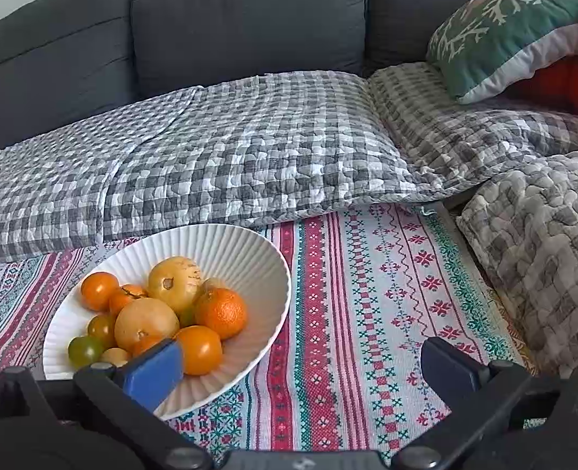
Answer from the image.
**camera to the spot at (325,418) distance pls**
~233 millimeters

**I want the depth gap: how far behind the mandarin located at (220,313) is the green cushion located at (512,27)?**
~101 millimeters

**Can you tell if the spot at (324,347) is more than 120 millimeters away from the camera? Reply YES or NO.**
YES

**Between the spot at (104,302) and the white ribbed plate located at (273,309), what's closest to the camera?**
the white ribbed plate located at (273,309)

